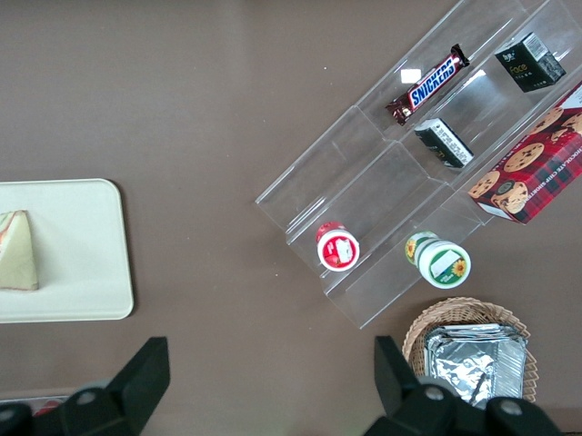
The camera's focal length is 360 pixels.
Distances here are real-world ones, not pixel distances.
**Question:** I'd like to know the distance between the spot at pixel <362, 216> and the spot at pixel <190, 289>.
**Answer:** approximately 0.332 meters

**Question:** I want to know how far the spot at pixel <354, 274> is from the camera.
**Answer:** approximately 0.603 meters

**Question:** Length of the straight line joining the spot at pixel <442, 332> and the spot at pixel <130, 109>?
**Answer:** approximately 0.634 meters

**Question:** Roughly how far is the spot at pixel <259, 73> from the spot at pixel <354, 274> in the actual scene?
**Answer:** approximately 0.364 meters

